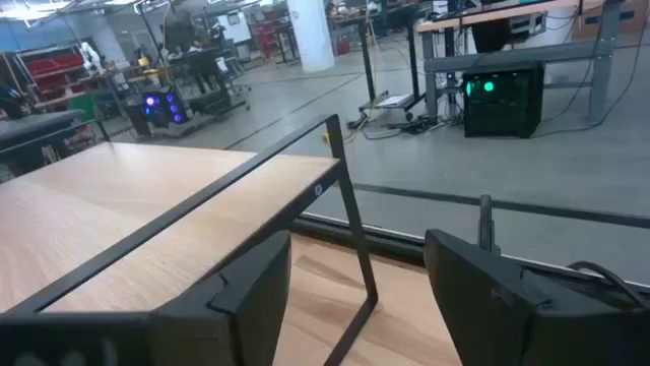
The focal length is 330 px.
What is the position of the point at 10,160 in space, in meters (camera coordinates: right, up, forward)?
(-0.823, 0.065, 0.853)

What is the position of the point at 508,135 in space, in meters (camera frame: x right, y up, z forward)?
(1.265, 0.341, 2.276)

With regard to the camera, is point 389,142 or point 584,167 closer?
point 584,167

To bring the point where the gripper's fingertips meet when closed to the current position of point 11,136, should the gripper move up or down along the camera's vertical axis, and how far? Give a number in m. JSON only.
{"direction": "up", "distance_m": 0.145}

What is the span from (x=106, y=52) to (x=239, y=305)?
4.927 m

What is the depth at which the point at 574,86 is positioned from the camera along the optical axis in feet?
7.948

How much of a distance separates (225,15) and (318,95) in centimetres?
163.0

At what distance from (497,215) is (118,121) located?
4440mm

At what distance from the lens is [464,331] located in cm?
8.2

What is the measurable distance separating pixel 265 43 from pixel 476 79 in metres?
3.347

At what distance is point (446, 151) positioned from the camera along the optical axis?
2.251 metres

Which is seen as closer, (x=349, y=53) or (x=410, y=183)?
(x=410, y=183)

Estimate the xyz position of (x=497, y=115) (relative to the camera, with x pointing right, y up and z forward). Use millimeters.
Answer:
(1188, 482, 2277)

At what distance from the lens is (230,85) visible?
441.5 cm

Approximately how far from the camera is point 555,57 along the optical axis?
2028 millimetres

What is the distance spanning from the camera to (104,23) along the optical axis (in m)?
3.828

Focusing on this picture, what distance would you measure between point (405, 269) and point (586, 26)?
2596 mm

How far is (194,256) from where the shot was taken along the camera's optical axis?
187 mm

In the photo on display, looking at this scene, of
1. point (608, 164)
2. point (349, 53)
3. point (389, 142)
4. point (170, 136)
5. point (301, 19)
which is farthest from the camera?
point (349, 53)

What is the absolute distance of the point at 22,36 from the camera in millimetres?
3578

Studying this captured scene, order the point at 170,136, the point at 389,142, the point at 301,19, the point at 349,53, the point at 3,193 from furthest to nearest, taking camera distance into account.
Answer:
the point at 349,53
the point at 301,19
the point at 170,136
the point at 389,142
the point at 3,193

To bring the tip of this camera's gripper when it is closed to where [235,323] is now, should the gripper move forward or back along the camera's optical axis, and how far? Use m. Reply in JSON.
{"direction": "back", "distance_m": 0.050}

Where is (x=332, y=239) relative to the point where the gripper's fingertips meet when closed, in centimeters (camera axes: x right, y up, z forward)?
(-0.1, -5.7, 34.9)

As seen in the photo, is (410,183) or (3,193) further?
(410,183)

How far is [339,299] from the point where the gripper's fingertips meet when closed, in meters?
0.289

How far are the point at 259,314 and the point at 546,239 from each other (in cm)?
159.4

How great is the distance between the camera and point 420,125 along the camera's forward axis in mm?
2749
